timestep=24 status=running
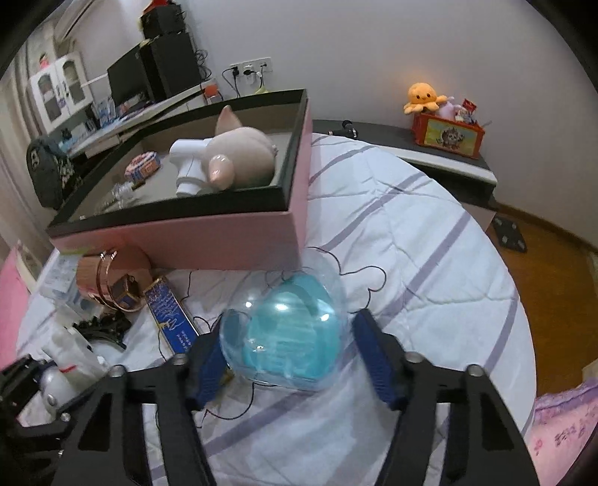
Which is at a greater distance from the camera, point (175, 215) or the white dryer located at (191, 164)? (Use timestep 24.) white dryer located at (191, 164)
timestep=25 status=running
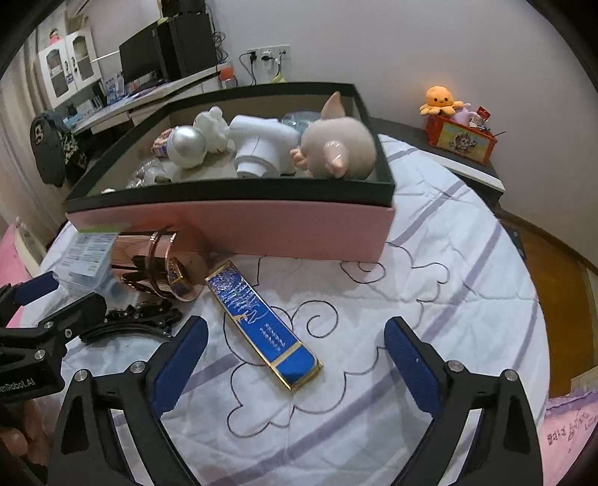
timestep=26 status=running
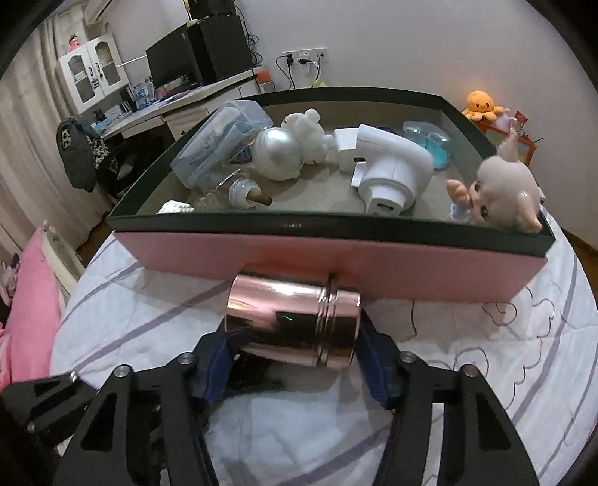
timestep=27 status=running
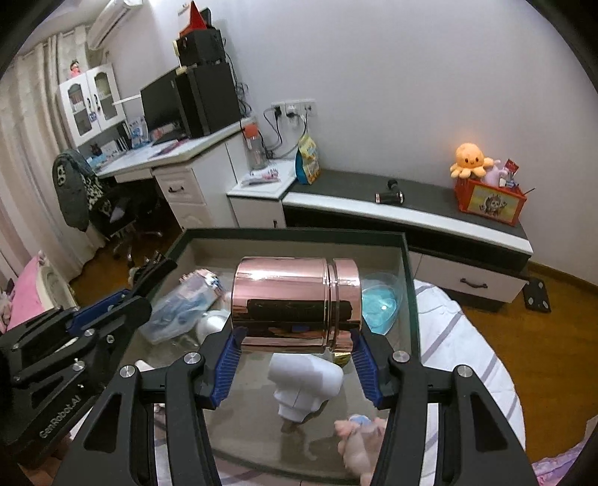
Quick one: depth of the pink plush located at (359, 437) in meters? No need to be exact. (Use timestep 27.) 0.10
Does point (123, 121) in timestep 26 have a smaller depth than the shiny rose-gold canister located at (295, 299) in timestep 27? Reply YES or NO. NO
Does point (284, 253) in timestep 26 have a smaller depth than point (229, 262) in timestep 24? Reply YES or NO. YES
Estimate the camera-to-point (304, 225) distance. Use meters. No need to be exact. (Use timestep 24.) 0.15
